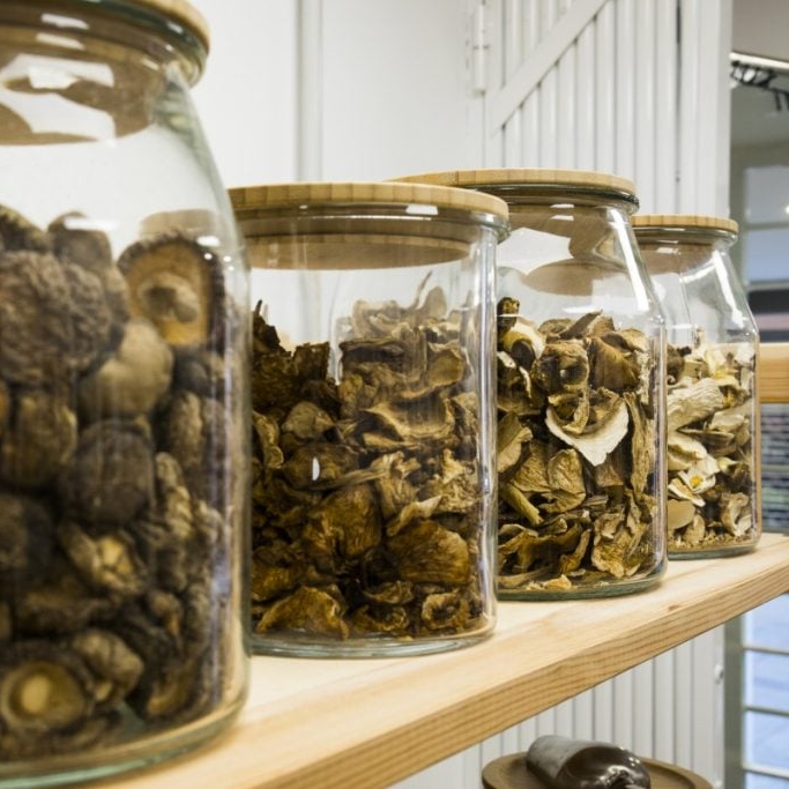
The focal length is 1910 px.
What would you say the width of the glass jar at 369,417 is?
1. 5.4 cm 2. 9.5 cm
2
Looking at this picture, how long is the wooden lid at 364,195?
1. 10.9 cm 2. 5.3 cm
1
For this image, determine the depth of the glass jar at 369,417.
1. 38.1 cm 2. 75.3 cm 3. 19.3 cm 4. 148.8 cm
2
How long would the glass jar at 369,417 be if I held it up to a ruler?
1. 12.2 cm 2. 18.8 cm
2
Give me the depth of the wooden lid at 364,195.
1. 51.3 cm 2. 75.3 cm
2
